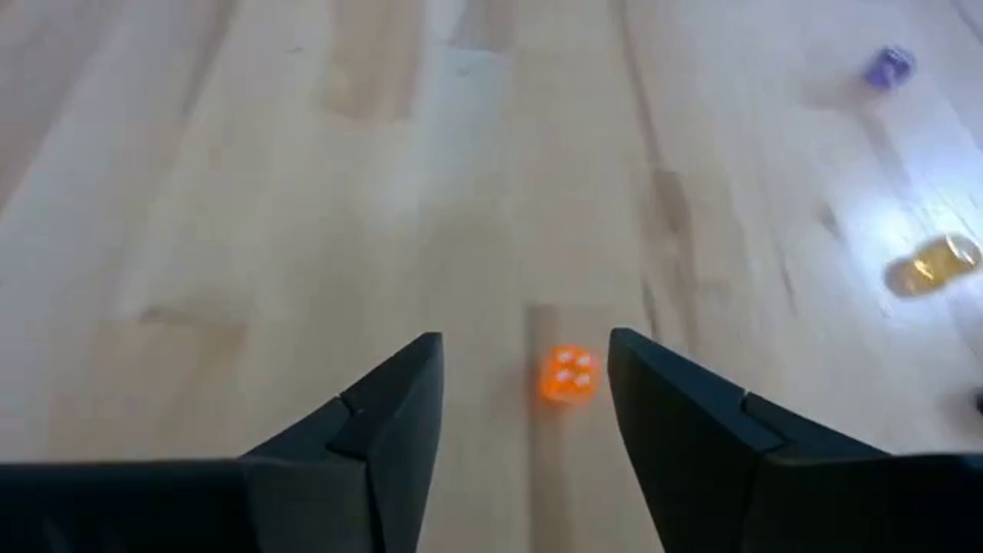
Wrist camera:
In the real world, how wide is the tiny orange die near column 567, row 374? Measure in centimetres. Approx. 1.8cm.
How far away does the tiny orange die near column 567, row 374 sit from the point where this was shot? Measure in centimetres. Approx. 15.3cm.
